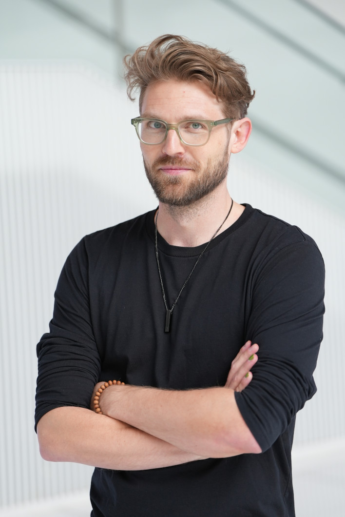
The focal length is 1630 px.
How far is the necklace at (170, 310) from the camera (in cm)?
266.0
